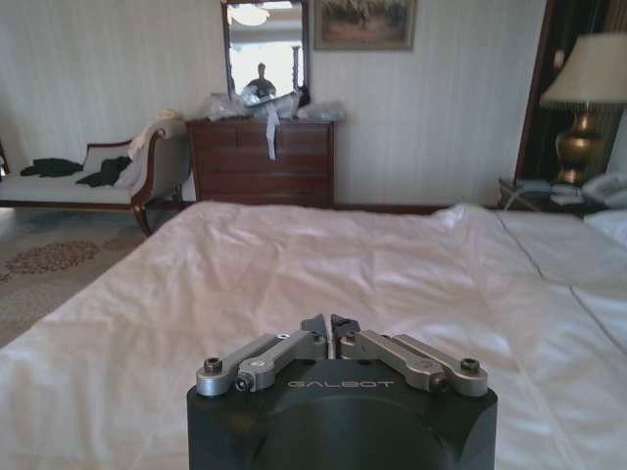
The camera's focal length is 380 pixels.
Distance between pixel (149, 34) and pixel (348, 258) please
Report lengths in m.
approximately 3.15 meters
how far pixel (57, 391) from pixel (485, 288)
Report lengths in m.
approximately 0.95 meters
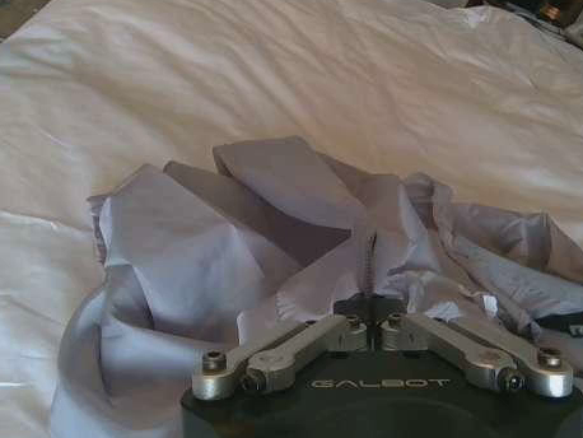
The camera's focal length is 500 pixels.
Distance between pixel (45, 416) and pixel (463, 99) please
Report lengths in m.
approximately 0.84 meters
how far pixel (133, 265) from pixel (396, 31)
Report lengths in m.
approximately 1.03 meters
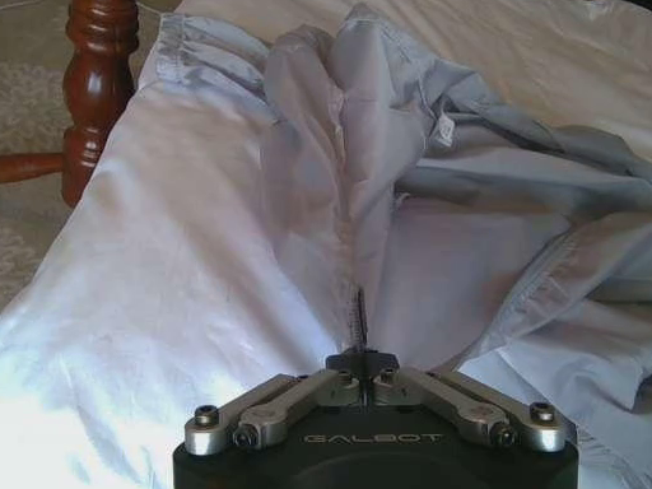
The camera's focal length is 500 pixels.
Distance between pixel (226, 205) and pixel (7, 148) please
Report lengths in m.
approximately 1.09 meters
how far pixel (592, 417) from pixel (89, 385)
Report lengths in m.
approximately 0.27 meters
